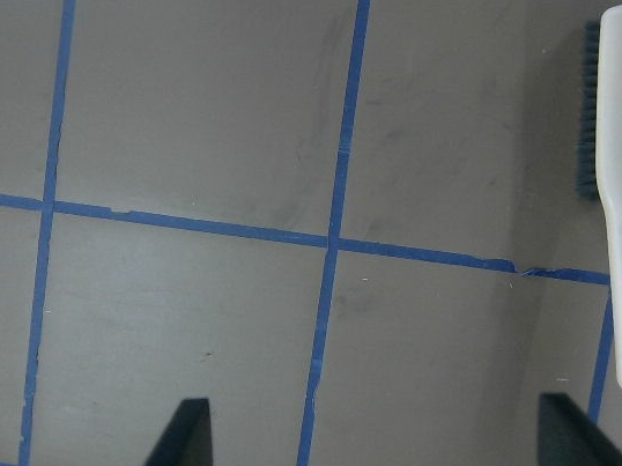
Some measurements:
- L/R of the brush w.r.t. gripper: Right
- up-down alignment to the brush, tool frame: Up by 8.5 centimeters
